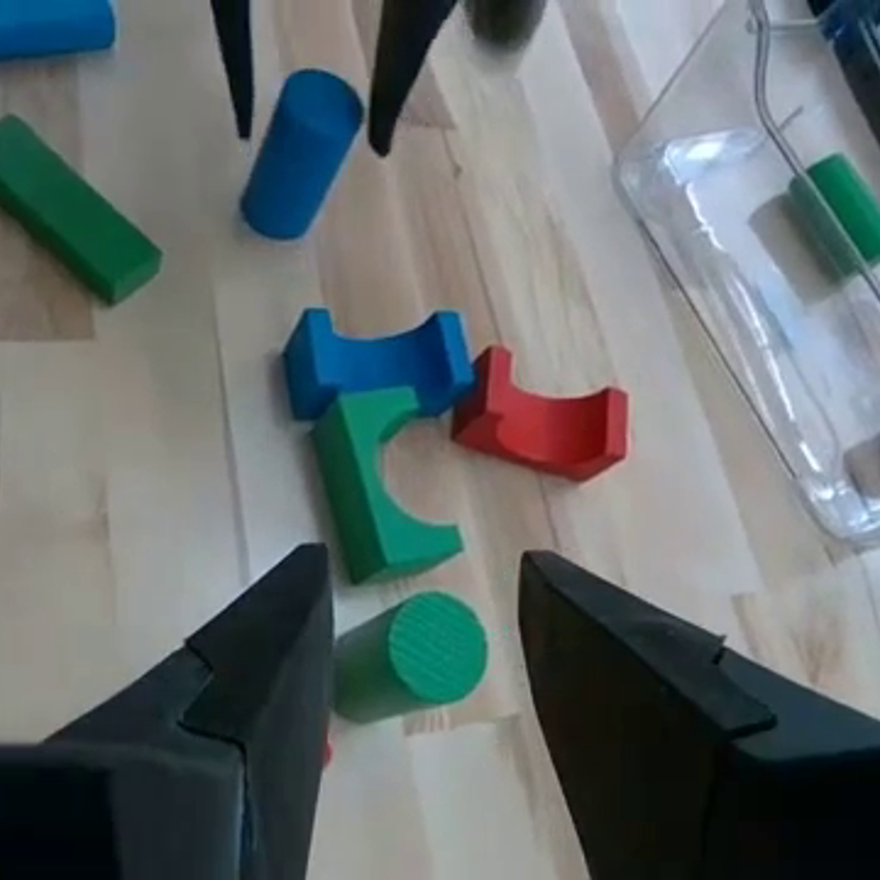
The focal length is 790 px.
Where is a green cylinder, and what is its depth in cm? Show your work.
Pixel: (411, 658)
Edges: (394, 607), (418, 710)
Span in the image = sqrt((418 - 394)^2 + (710 - 607)^2) = 106 px
True span: about 2.7 cm
Depth = focal length * true span / span in the image = 790 * 2.7 / 106 = 20.1 cm
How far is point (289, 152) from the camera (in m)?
0.277
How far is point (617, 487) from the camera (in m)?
0.328
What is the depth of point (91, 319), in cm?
27.6
